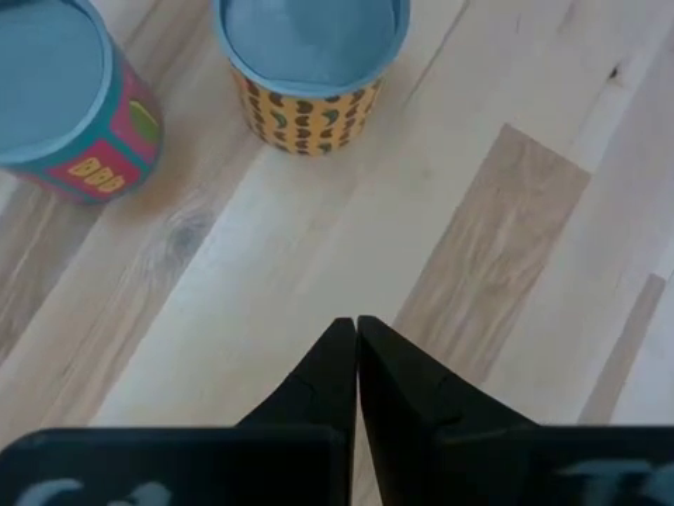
(1) What's the camera depth reading for the surface at (412,155), in cm? Answer in a sentence.
Solution: The surface at (412,155) is at a depth of 20.5 centimetres.
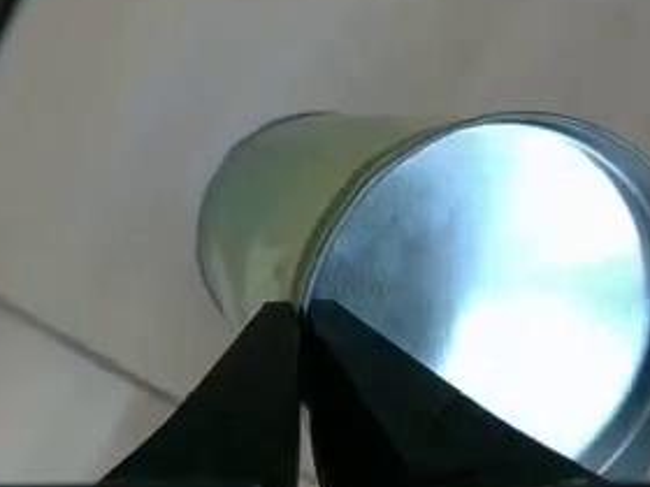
(2) What's the camera depth reading for the surface at (89,330), in cm? Answer in a sentence.
Solution: The surface at (89,330) is at a depth of 24.3 centimetres.
